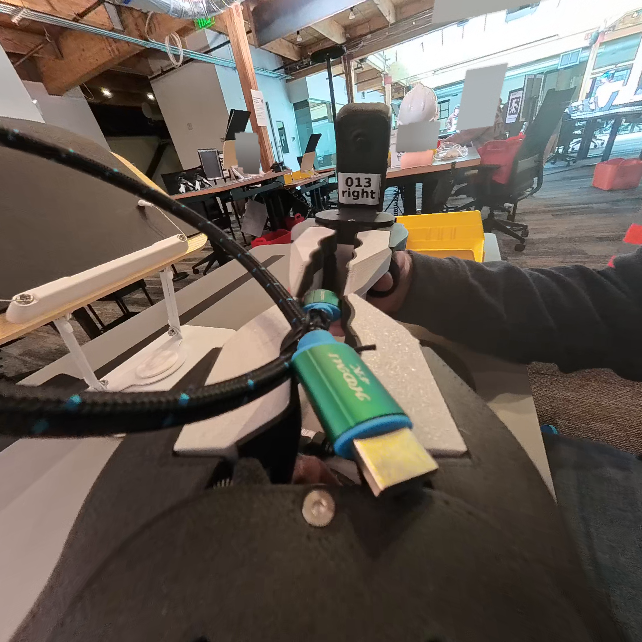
camera-to-white stand at column 87, row 278 distance: 28.7 centimeters
pixel column 448, row 460 depth value: 6.0 centimeters
farther one between pixel column 595, row 4 and pixel column 549, row 331: pixel column 595, row 4
pixel column 102, row 465 camera range: 29.5 centimeters
pixel column 631, row 492 z-depth: 21.9 centimeters
